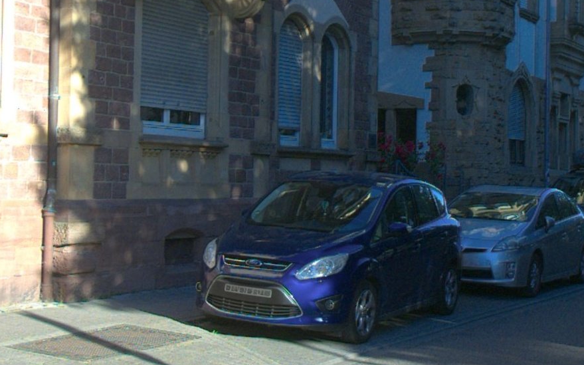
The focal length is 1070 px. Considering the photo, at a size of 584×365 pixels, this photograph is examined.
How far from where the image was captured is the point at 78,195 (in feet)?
40.1

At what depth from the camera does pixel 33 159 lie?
1190cm

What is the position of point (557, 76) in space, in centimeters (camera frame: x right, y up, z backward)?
(713, 274, -2914)

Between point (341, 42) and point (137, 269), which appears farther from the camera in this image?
point (341, 42)

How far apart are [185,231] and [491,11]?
12.7 meters

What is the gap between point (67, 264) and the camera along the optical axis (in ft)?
39.0

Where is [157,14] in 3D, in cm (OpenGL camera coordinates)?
(-173, 207, -1377)

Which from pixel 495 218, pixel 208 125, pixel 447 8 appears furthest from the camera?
pixel 447 8

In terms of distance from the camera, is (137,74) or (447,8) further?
(447,8)

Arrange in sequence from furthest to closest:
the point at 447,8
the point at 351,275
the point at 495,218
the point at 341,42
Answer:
1. the point at 447,8
2. the point at 341,42
3. the point at 495,218
4. the point at 351,275

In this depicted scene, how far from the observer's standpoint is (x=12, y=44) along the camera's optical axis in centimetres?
1157

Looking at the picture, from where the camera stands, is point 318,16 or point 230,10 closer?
point 230,10

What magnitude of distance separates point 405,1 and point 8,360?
1719 centimetres

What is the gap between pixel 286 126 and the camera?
17.2m

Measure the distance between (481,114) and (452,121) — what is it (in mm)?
731

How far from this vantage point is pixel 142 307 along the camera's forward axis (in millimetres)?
12342

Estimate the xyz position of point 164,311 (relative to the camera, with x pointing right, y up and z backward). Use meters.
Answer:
(-1.44, -1.39, -12.10)

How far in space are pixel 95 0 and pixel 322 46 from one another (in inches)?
236

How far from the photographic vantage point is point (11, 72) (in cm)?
1156

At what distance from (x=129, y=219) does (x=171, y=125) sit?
5.54 feet

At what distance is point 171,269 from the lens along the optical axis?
13.9m

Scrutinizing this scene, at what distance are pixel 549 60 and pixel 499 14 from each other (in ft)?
13.9

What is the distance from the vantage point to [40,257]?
11.9 m
